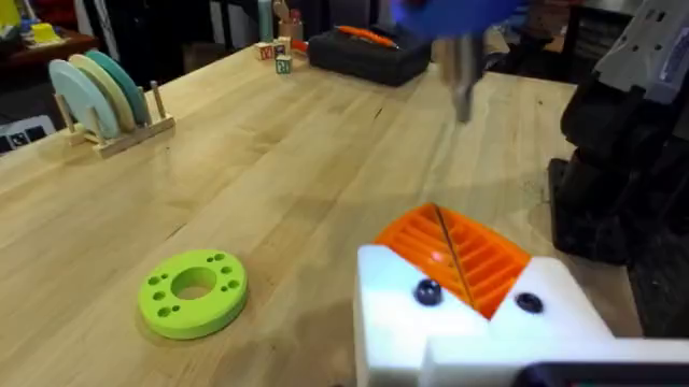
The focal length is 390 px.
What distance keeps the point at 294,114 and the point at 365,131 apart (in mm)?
132

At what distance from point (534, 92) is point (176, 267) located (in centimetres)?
76.0

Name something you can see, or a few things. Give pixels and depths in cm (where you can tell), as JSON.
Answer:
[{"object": "disc rack", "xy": [138, 137], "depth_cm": 57.4}, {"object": "white holder", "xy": [474, 327]}]

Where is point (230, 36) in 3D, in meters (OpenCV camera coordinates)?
(-0.744, -1.087, 2.638)

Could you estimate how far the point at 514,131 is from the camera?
65.3cm

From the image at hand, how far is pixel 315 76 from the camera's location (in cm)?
84.1

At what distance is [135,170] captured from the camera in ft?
1.696

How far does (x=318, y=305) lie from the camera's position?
34.9 cm

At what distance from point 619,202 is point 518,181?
0.440 feet

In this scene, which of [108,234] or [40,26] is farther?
[40,26]

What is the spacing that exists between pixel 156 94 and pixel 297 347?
1.508ft

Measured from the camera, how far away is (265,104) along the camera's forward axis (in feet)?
2.319

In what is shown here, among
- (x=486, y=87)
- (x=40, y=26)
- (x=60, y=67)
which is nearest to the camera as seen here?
(x=60, y=67)

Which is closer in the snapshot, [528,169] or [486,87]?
[528,169]

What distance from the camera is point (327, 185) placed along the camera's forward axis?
503 millimetres

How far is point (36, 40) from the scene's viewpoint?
1351 mm

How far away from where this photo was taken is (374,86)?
0.803m

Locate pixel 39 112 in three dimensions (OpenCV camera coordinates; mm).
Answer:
(-1090, -307, 1413)
